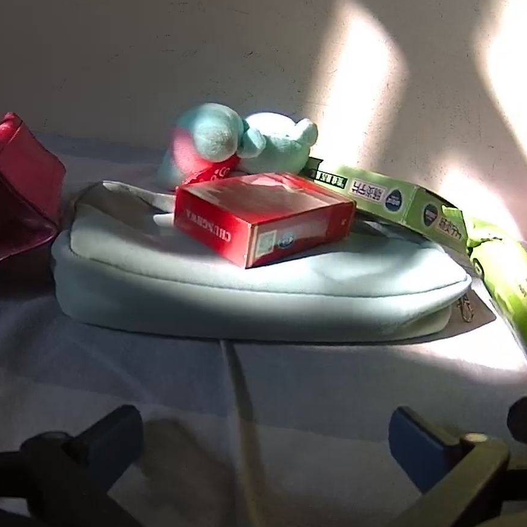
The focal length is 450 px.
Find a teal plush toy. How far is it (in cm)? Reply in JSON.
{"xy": [245, 139], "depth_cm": 28.5}
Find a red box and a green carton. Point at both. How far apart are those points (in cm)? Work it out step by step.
Red box: pixel (262, 218), depth ≈ 20.4 cm
Green carton: pixel (395, 204), depth ≈ 26.0 cm
Offset in the image plane ≈ 8.3 cm
Depth offset = 26.0 − 20.4 = 5.6 cm
Total distance = √(offset in the image plane² + depth offset²) = √(8.3² + 5.6²) = 10.0 cm
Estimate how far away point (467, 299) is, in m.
0.288
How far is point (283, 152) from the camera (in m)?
0.301
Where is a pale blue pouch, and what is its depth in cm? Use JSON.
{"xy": [252, 281], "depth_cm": 19.2}
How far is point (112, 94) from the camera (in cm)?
37.3
